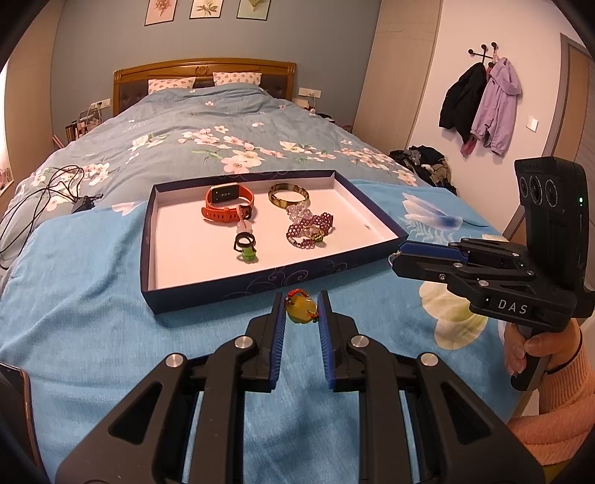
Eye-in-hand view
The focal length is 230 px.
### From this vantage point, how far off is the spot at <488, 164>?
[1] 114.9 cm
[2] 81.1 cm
1

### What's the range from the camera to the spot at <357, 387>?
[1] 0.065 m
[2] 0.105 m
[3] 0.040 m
1

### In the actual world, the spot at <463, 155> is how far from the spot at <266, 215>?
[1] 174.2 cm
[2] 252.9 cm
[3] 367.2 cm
1

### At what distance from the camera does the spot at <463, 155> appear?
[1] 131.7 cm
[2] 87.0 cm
1

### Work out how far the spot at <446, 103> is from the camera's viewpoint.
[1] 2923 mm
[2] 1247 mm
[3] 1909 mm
2

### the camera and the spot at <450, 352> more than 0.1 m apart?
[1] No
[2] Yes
2

